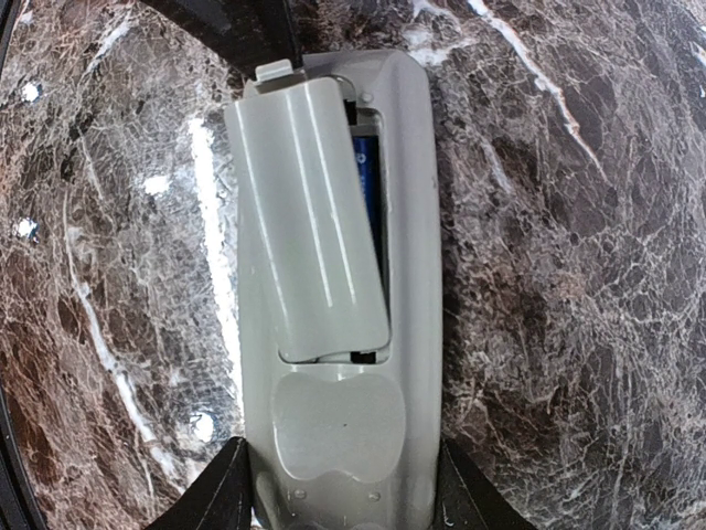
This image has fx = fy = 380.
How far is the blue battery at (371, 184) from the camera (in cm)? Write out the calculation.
Real size ≈ 2.4 cm
Opposite edges: (365, 135), (380, 243)
Apparent size = √((380 - 365)² + (243 - 135)²) = 109 px
Distance from the camera = focal length × real size / apparent size = 380 × 2.4 / 109 = 8.4 cm
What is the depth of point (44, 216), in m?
0.11
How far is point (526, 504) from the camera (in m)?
0.09
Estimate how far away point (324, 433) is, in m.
0.08
